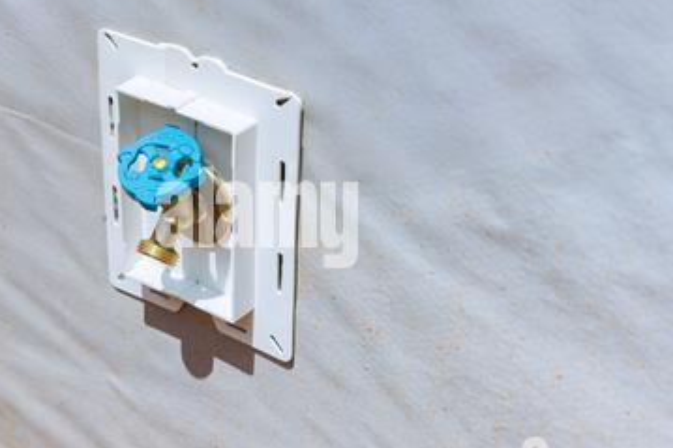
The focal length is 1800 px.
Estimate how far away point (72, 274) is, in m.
1.456
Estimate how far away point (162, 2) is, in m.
1.269
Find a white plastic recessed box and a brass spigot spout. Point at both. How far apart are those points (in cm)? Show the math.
White plastic recessed box: at (239, 158), depth ≈ 126.2 cm
Brass spigot spout: at (188, 222), depth ≈ 128.8 cm
Gap across the image ≈ 5.8 cm
Depth gap = 128.8 - 126.2 = 2.6 cm
Total distance = √(gap across the image² + depth gap²) = √(5.8² + 2.6²) = 6.4 cm
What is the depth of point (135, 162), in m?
1.259
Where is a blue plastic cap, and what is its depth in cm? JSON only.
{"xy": [162, 167], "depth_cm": 125.0}
